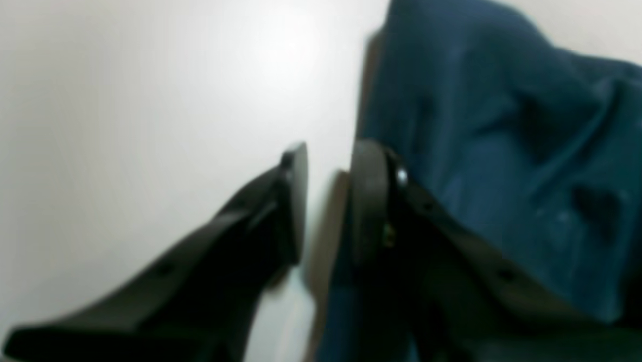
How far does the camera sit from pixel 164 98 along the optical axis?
11.0 cm

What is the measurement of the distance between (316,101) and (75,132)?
0.087 m

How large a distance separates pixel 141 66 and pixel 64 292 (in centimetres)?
8.2

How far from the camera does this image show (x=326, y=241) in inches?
4.75

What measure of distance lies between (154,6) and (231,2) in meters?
0.028

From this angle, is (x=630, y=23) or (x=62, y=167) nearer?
(x=62, y=167)

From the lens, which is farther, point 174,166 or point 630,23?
point 630,23

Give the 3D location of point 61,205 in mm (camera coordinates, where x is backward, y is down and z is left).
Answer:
(-102, 8, 87)

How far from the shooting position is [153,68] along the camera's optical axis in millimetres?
110

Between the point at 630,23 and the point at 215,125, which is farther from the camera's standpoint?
the point at 630,23

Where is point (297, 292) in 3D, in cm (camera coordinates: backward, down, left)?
(-11.7, 4.4, 0.9)

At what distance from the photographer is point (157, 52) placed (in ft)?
0.363

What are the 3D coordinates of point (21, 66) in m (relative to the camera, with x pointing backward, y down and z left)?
(-0.102, -0.039, 0.101)

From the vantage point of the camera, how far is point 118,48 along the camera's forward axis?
0.109 meters

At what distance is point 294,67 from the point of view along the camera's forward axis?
0.405 ft

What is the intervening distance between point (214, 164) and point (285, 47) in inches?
2.23

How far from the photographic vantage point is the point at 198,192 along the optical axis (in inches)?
4.36

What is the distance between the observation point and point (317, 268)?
119 mm

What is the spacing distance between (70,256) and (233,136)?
6.7 centimetres

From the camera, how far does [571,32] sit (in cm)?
16.1

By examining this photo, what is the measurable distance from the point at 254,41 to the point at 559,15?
172 mm
